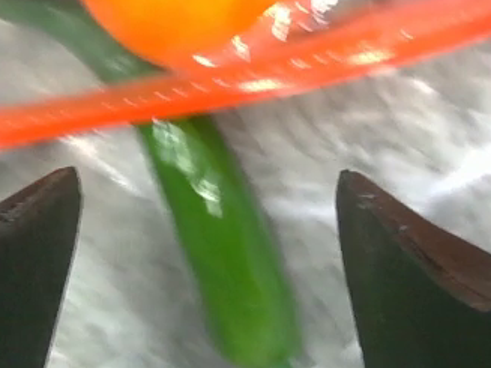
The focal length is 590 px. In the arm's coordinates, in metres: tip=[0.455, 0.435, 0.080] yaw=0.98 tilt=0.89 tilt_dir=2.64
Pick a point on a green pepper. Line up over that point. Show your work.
Green pepper: pixel (215, 217)
Going straight down, the gripper lands at: (224, 168)
Gap right in the image ≈ -0.002 m
Gap up in the image ≈ -0.015 m
Image right, in the arm's axes = (cos(yaw), sin(yaw)) = (cos(0.98), sin(0.98)) = (0.557, 0.830)
Image up, in the arm's axes = (-sin(yaw), cos(yaw)) = (-0.830, 0.557)
Move = gap right × image right + gap up × image up = -0.002 × (0.557, 0.830) + (-0.015) × (-0.830, 0.557) = (0.011, -0.010) m
Goal = tip + move = (0.455, 0.435) + (0.011, -0.010) = (0.466, 0.425) m
Length of the move = √(0.011² + (-0.010)²) = 0.015 m
Lined up before the move (within 0.02 m)? 0.015 < 0.02, so yes
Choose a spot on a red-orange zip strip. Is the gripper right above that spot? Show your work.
Red-orange zip strip: pixel (304, 59)
Going straight down, the gripper lands at: (224, 168)
Gap right in the image ≈ 0.025 m
Gap up in the image ≈ 0.033 m
Image right, in the arm's axes = (cos(yaw), sin(yaw)) = (cos(0.98), sin(0.98)) = (0.557, 0.830)
Image up, in the arm's axes = (-sin(yaw), cos(yaw)) = (-0.830, 0.557)
Move = gap right × image right + gap up × image up = 0.025 × (0.557, 0.830) + 0.033 × (-0.830, 0.557) = (-0.013, 0.039) m
Goal = tip + move = (0.455, 0.435) + (-0.013, 0.039) = (0.442, 0.474) m
Length of the move = √((-0.013)² + 0.039²) = 0.041 m
Lined up (within 0.02 m)? 0.041 ≥ 0.02, so no
